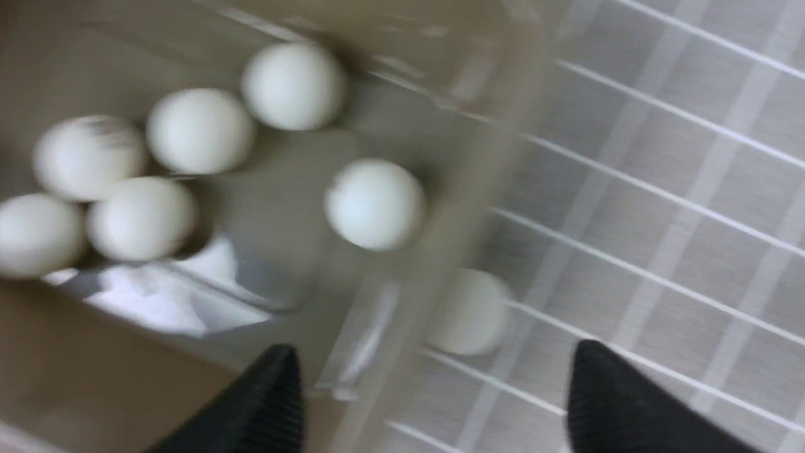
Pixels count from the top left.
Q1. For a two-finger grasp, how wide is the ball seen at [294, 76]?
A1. 39 mm.

